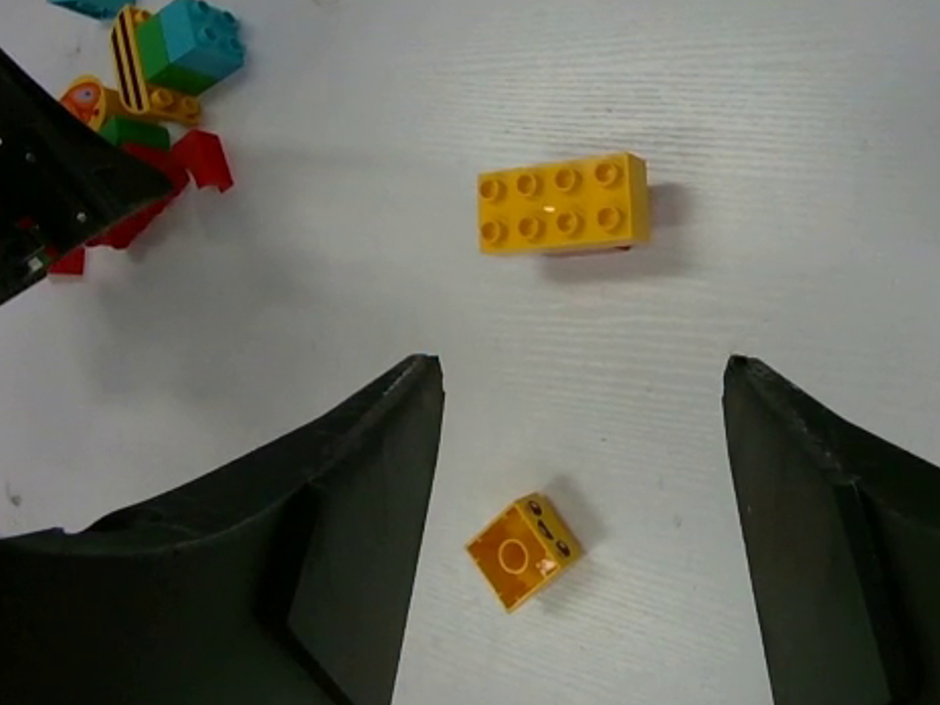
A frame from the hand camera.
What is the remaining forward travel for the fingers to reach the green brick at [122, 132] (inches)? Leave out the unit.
9.2

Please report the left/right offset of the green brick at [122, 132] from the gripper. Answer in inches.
left by 9.3

